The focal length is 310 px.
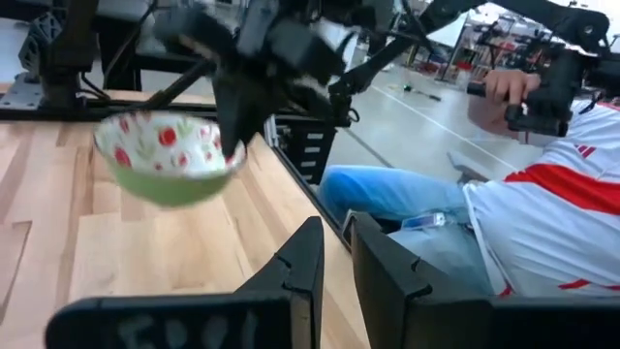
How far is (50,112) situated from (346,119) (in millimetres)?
623

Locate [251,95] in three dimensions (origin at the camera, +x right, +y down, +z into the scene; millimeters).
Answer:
(-58, -78, 297)

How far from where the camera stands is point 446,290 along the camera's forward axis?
2.39 inches

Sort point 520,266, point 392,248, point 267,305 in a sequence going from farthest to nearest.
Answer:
point 520,266
point 392,248
point 267,305

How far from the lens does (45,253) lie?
0.341 m

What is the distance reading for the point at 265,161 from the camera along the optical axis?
62.7 centimetres

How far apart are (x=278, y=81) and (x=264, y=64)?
0.074 ft

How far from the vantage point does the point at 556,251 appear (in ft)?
2.269

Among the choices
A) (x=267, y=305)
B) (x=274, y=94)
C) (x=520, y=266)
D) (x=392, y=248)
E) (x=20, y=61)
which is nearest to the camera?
(x=267, y=305)

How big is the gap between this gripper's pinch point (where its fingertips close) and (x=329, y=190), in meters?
0.870

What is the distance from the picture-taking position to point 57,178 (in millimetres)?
444

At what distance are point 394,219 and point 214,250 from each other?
0.704m

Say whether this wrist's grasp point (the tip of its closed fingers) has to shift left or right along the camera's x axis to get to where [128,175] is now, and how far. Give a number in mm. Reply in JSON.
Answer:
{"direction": "left", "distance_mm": 171}

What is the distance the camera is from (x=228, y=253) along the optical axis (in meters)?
0.407

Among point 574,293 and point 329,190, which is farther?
point 329,190

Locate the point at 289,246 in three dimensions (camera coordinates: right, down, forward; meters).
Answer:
(-0.006, 0.018, 0.080)

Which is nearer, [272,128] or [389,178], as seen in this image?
[272,128]

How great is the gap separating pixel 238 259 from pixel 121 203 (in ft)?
0.619

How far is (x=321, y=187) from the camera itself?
0.987 m

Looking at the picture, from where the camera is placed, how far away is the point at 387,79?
16.635ft

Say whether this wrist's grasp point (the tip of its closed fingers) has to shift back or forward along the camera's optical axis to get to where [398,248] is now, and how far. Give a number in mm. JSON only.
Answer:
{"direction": "back", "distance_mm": 29}

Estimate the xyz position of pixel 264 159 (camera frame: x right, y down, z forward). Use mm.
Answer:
(-96, -37, 632)

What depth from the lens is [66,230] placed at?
1.225 ft

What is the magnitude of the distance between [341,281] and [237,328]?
401 millimetres

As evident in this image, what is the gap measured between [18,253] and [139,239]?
4.51 inches

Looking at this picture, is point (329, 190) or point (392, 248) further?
point (329, 190)

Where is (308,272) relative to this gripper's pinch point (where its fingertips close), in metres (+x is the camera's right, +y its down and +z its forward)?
(-0.011, 0.001, -0.042)
